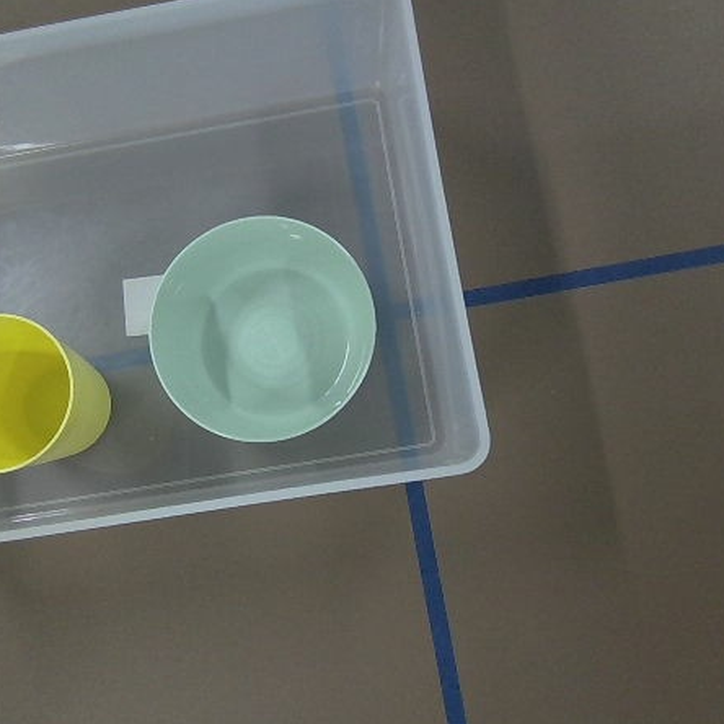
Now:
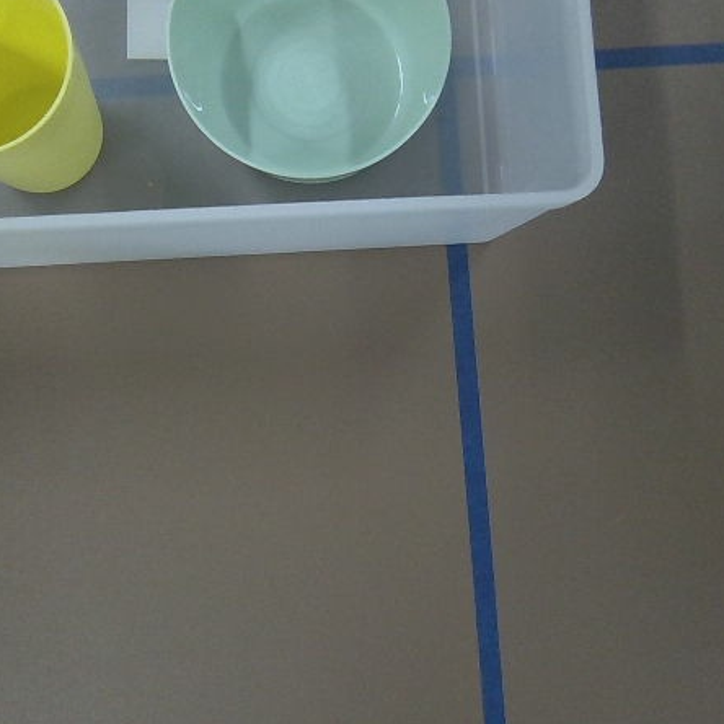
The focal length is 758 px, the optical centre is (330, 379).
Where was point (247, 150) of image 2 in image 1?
[227, 404]
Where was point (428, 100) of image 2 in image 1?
[365, 360]
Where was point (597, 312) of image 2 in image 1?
[538, 509]
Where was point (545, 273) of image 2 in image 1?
[488, 479]
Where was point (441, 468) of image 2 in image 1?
[416, 660]
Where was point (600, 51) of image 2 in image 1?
[516, 283]
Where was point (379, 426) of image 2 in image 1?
[359, 627]
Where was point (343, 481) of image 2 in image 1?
[333, 678]
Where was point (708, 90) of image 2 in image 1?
[614, 305]
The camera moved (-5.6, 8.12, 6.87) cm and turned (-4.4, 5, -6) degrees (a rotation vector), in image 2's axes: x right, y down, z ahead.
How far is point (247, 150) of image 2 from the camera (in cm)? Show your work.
Match in image 1: (227, 404)
Lens distortion: small
Corrected for the turn = (227, 404) rotated by (4.4, -5, 6) degrees = (160, 331)
Disparity in y = 331 - 150 = 181 px
Pixels from centre = 331 - 379 = -48 px
Depth = (focal length × move down - pixels from centre × move ahead) / disparity = (758 × 8.12 - (-48) × 6.87) / 181 = (6154.96 - (-329.76)) / 181 = 6484.72 / 181 = 35.8 cm
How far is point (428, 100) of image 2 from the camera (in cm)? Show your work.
Match in image 1: (365, 360)
Lens distortion: small
Corrected for the turn = (365, 360) rotated by (4.4, -5, 6) degrees = (304, 302)
Disparity in y = 302 - 100 = 202 px
Pixels from centre = 302 - 379 = -77 px
Depth = (focal length × move down - pixels from centre × move ahead) / disparity = (758 × 8.12 - (-77) × 6.87) / 202 = (6154.96 - (-528.99)) / 202 = 6683.95 / 202 = 33.1 cm
